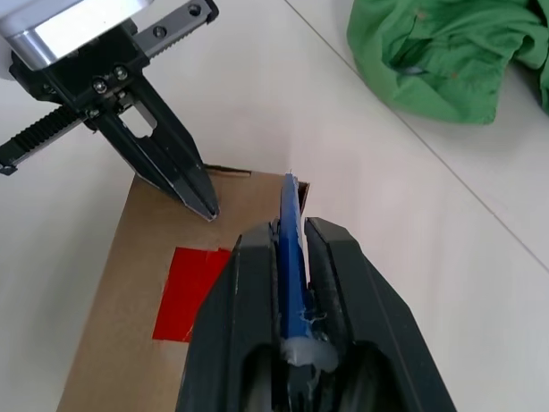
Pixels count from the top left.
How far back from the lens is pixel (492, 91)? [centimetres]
30.1
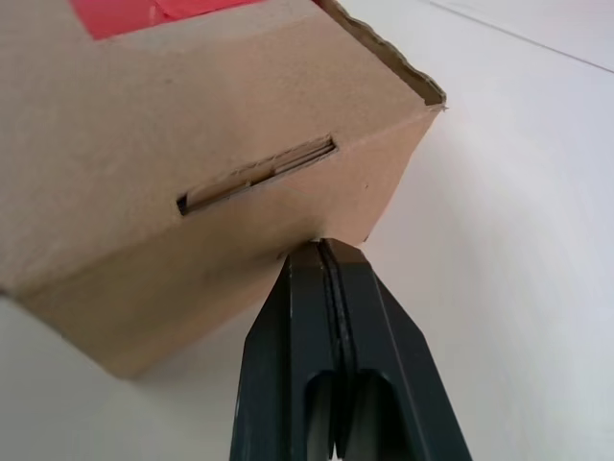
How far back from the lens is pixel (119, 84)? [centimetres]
7.1
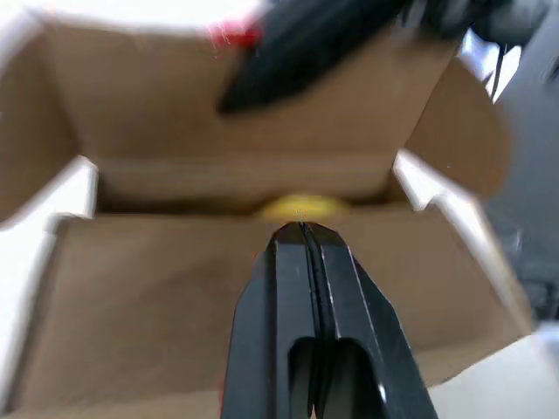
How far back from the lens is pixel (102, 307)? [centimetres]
11.0
